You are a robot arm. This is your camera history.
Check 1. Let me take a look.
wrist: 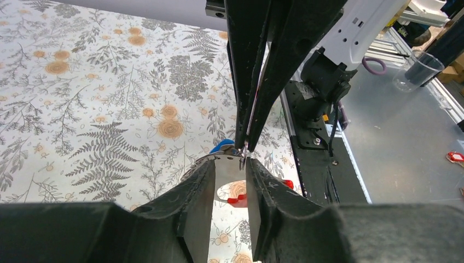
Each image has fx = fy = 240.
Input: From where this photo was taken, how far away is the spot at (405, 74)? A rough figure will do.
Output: 0.67 m
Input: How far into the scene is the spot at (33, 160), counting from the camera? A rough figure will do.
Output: 0.34 m
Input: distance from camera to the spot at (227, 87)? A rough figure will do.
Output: 0.53 m
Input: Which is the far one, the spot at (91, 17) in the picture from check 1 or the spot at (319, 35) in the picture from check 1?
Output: the spot at (91, 17) in the picture from check 1
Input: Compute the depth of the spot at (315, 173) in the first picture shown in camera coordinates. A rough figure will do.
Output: 0.44 m
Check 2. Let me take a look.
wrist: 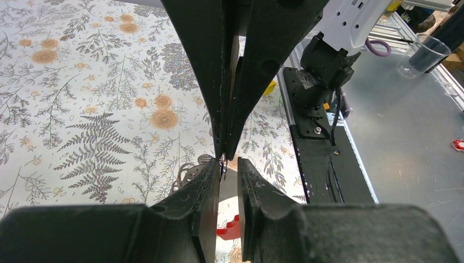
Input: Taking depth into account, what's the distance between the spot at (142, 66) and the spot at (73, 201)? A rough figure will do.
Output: 0.28 m
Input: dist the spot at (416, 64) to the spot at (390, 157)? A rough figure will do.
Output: 0.35 m
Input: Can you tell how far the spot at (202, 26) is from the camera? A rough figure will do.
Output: 0.08 m
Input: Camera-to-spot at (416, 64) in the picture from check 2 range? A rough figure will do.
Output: 0.64 m
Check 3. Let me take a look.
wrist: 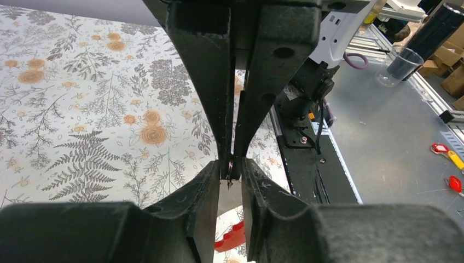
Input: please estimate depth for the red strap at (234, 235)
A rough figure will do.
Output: 0.24 m
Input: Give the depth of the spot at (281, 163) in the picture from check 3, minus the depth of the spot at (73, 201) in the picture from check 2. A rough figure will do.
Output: 0.13 m
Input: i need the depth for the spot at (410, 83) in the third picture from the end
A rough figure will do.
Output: 0.66 m
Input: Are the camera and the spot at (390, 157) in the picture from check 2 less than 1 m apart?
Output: yes
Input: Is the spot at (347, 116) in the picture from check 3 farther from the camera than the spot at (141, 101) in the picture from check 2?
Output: yes
